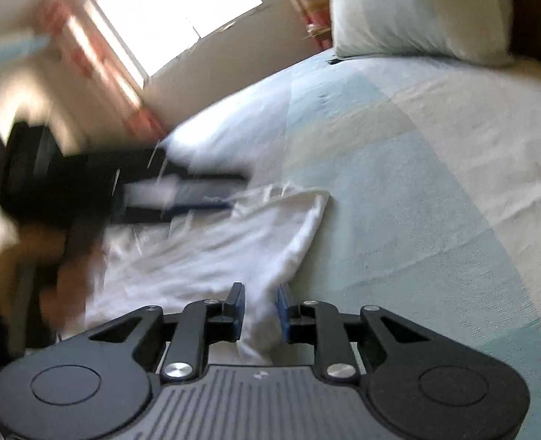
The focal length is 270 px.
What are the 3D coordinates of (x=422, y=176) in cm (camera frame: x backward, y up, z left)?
(-20.9, 3.7, -12.9)

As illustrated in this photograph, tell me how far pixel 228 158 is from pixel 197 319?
421mm

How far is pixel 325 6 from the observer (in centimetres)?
161.9

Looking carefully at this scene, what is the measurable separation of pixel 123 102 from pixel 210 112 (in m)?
1.71

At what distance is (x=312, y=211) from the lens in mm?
235

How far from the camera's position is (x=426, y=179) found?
203mm

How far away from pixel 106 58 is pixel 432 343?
117.67 inches

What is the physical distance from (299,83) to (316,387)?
0.76 m

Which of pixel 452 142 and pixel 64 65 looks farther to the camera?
pixel 64 65

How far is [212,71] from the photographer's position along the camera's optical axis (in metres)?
2.15

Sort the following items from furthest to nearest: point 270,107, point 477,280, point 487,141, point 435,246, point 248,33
point 248,33, point 270,107, point 487,141, point 435,246, point 477,280

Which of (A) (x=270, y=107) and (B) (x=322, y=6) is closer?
(A) (x=270, y=107)

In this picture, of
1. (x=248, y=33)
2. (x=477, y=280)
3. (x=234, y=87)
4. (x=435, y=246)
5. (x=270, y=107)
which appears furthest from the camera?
(x=234, y=87)

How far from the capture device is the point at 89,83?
6.871 ft

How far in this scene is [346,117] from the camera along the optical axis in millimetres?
367

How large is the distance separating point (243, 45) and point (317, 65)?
153.3 cm

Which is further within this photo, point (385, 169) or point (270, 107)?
point (270, 107)

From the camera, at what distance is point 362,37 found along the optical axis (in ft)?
1.80

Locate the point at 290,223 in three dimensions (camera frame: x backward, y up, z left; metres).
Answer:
(-0.242, -0.003, -0.018)

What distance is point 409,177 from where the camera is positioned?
0.22 m

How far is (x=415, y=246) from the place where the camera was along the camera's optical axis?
161mm

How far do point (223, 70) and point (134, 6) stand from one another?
3.914 feet

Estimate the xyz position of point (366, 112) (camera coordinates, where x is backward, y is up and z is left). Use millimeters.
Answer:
(-348, 149, -134)
